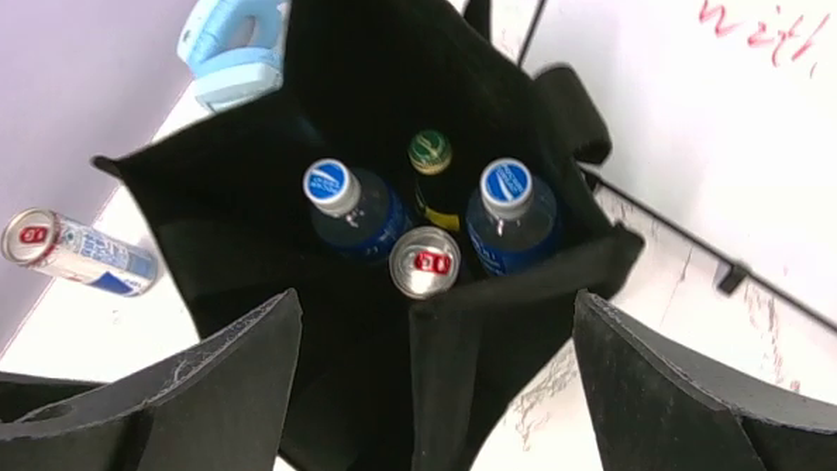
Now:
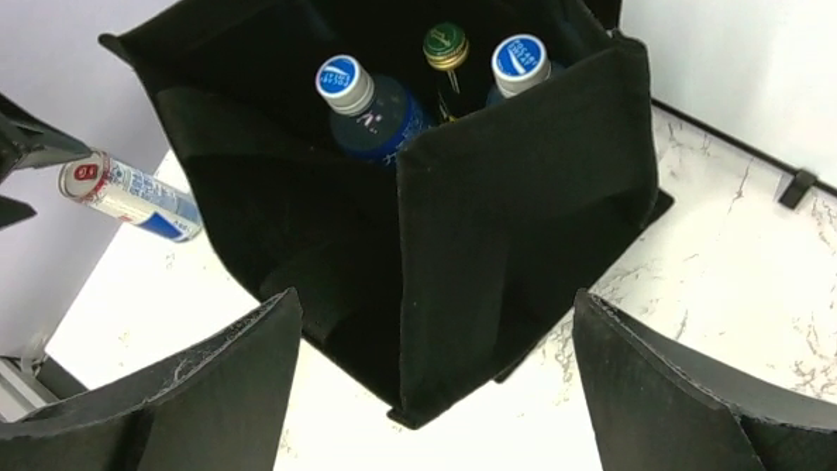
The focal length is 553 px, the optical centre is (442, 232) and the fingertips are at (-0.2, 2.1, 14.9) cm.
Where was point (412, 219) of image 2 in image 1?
[422, 370]
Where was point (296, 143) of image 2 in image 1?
[288, 254]
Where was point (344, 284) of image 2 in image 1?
[347, 421]
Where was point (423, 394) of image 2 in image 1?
out of view
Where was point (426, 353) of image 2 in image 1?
out of view
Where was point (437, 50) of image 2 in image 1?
[423, 156]
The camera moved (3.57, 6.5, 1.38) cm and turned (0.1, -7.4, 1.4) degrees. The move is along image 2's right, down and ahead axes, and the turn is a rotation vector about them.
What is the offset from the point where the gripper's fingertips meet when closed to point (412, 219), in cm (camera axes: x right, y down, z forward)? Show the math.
Same point in image 1: (422, 370)
Lens distortion: small
Without the rotation = (422, 370) rotated by (-0.1, 7.4, -1.4) degrees = (497, 371)
Shift in y = 371 − 219 = 152 px
Pixels from centre = 371 − 232 = 139 px
Depth = (focal length × move down − pixels from centre × move ahead) ÷ shift = (553 × 6.5 − 139 × 1.38) ÷ 152 = (3594.5 − 191.82) ÷ 152 = 3402.68 ÷ 152 = 22.4 cm
Right of the camera = (x − centre x) × depth ÷ focal length = (412 − 442) × 22.4 ÷ 553 = -1.2 cm
Down from the camera = (y − centre y) × depth ÷ focal length = (219 − 232) × 22.4 ÷ 553 = -0.5 cm
Offset = (right, down, depth) − fingertips = (-1.2, -0.5, 22.4) − (-0.2, 2.1, 14.9) = (-1.0, -2.6, 7.5) cm
Between the fingers? no
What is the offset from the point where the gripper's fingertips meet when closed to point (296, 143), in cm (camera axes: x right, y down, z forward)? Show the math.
Same point in image 1: (288, 254)
Lens distortion: small
Without the rotation = (288, 254) rotated by (-0.1, 7.4, -1.4) degrees = (363, 257)
Shift in y = 257 − 143 = 114 px
Pixels from centre = 257 − 232 = 25 px
Depth = (focal length × move down − pixels from centre × move ahead) ÷ shift = (553 × 6.5 − 25 × 1.38) ÷ 114 = (3594.5 − 34.5) ÷ 114 = 3560 ÷ 114 = 31.2 cm
Right of the camera = (x − centre x) × depth ÷ focal length = (296 − 442) × 31.2 ÷ 553 = -8.2 cm
Down from the camera = (y − centre y) × depth ÷ focal length = (143 − 232) × 31.2 ÷ 553 = -5.0 cm
Offset = (right, down, depth) − fingertips = (-8.2, -5.0, 31.2) − (-0.2, 2.1, 14.9) = (-8.0, -7.1, 16.3) cm
Between the fingers? no
